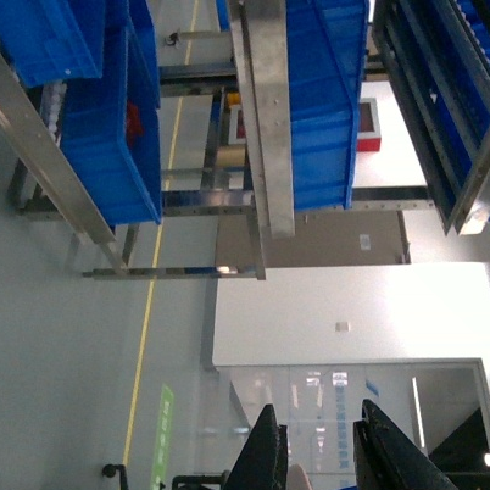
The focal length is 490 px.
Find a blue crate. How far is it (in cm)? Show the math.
Position in the image: (51, 39)
Edge pixels: (1, 43), (102, 43)
Apparent span = 102 − 1 = 101 px
True span ≈ 21.6 cm
Depth = focal length × true span ÷ apparent span = 490 × 21.6 ÷ 101 = 104.8 cm
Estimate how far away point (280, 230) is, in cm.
143.7
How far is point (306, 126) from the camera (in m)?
1.139
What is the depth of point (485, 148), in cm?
117.9
